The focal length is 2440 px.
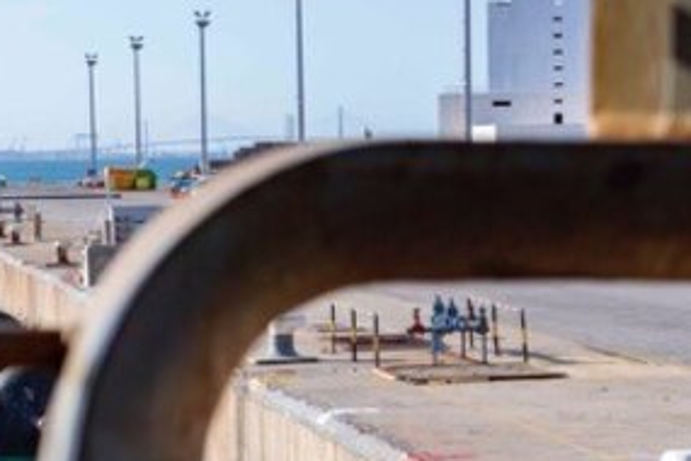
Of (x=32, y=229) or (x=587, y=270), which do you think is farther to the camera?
(x=32, y=229)

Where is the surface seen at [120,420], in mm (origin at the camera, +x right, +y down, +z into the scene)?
(-281, 238, 3050)

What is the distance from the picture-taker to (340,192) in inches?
125

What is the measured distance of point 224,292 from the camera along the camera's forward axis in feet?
10.2

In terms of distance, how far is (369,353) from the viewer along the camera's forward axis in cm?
3148

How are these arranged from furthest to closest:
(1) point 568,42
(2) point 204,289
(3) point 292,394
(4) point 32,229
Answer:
(4) point 32,229, (1) point 568,42, (3) point 292,394, (2) point 204,289

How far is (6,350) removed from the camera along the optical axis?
10.9ft

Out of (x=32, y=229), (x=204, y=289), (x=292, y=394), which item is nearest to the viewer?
(x=204, y=289)

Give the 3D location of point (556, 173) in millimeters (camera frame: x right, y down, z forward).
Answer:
(281, -76, 3250)

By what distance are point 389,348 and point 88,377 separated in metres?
28.9

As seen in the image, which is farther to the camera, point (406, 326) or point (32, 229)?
point (32, 229)

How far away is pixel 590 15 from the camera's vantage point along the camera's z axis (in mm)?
3574

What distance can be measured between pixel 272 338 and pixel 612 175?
2812 cm

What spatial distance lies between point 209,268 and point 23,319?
48145 mm

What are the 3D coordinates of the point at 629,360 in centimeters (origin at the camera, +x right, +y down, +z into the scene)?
(347, 158, 2970)

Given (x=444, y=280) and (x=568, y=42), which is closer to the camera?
(x=444, y=280)

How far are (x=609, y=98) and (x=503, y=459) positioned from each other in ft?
57.1

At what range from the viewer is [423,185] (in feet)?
10.5

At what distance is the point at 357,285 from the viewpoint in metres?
3.45

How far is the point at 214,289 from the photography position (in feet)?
10.1

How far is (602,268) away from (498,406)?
71.6 ft

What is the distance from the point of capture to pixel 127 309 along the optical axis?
3045 mm

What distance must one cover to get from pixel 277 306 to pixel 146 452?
30 centimetres
